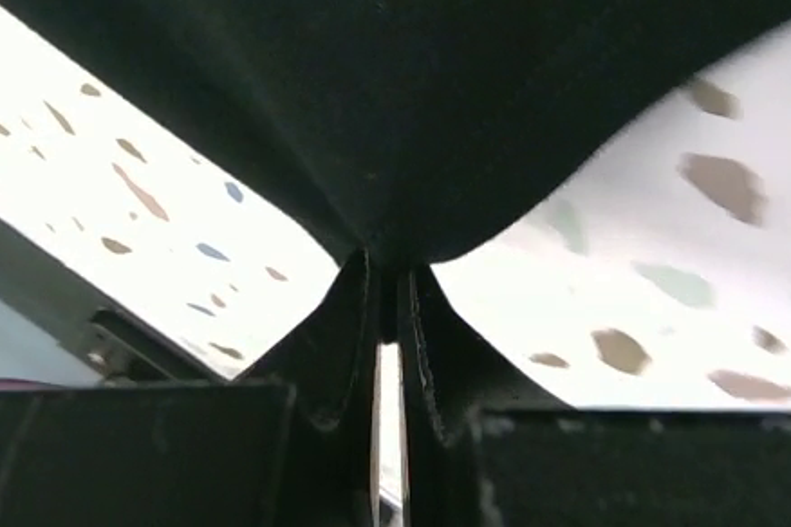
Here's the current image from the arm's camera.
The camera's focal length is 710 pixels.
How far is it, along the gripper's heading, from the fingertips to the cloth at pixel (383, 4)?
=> About 4.0 cm, forward only.
